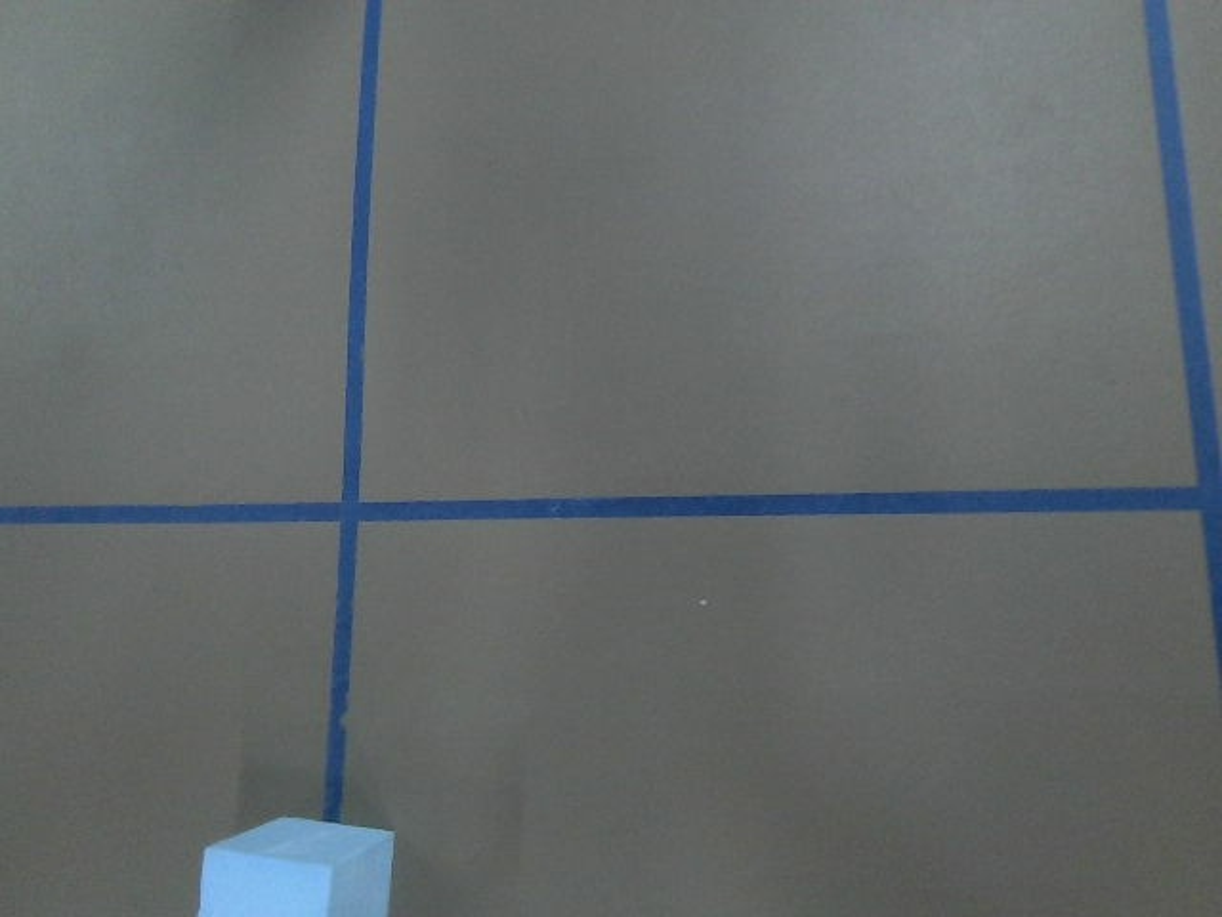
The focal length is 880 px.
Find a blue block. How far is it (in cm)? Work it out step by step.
Location: (294, 868)
Opposite edges: (203, 867), (390, 867)
Apparent size = 390 - 203 = 187 px
Real size: about 7.8 cm
Depth = focal length * real size / apparent size = 880 * 7.8 / 187 = 36.7 cm
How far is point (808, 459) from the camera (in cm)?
39.9
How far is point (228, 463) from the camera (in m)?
0.461
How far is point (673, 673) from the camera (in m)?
0.397
